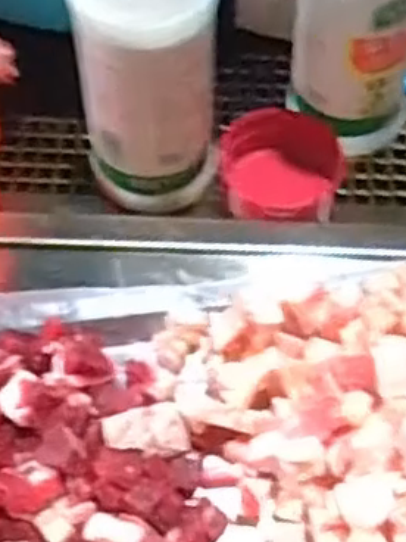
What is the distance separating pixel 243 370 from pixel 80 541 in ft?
0.336

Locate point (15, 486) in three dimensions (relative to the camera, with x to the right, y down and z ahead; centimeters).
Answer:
(-7.8, 8.9, 37.3)

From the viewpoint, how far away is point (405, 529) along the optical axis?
350mm

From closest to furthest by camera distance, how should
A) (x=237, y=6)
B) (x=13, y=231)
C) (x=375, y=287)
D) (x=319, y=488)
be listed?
1. (x=319, y=488)
2. (x=375, y=287)
3. (x=13, y=231)
4. (x=237, y=6)

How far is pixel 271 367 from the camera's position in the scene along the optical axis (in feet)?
1.315

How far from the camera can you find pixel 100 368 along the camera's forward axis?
413 mm

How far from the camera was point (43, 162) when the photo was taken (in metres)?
0.522

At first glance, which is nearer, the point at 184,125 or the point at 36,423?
the point at 36,423

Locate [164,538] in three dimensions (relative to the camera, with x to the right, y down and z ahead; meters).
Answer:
(-0.016, 0.112, 0.377)

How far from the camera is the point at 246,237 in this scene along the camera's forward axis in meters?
0.478

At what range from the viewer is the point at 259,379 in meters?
0.403

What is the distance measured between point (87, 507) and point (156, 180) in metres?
0.179

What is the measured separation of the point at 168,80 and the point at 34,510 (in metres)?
0.200

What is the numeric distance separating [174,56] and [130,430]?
16.7 cm

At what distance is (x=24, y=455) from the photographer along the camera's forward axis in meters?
0.382

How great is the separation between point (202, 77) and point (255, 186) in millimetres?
95

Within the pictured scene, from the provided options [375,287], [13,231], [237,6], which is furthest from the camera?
[237,6]

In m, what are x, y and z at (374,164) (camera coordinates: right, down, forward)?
(0.096, -0.059, 0.522)

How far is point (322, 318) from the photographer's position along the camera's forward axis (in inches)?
16.34

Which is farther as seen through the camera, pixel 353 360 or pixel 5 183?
pixel 5 183

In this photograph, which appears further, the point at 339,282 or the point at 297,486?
the point at 339,282

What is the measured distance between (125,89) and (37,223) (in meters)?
0.094

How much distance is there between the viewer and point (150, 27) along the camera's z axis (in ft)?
1.318
